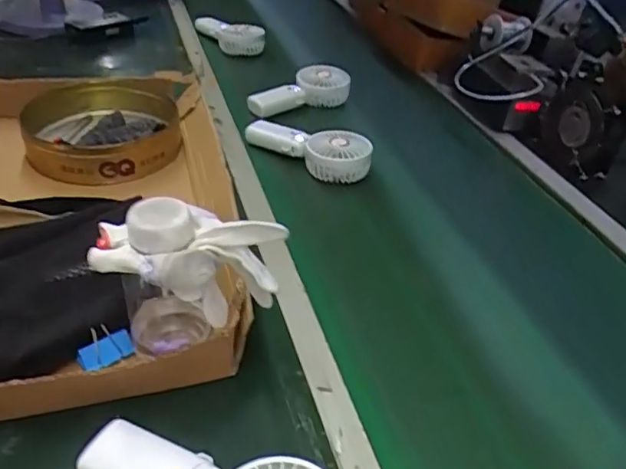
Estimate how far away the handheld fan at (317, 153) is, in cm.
77.5
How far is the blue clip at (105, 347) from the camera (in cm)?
45.2
